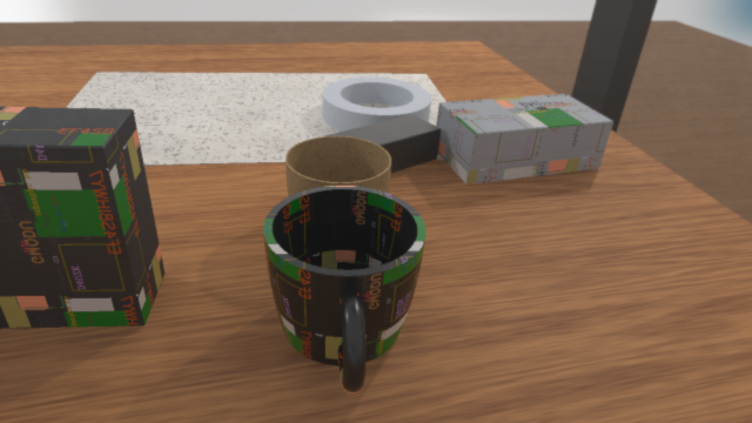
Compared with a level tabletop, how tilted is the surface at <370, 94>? 90 degrees
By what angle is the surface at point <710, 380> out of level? 0 degrees
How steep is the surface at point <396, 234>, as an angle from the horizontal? 86 degrees
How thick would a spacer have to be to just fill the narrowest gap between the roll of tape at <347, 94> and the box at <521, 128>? 3.6 cm
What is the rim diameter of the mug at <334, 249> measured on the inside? 7.3 cm
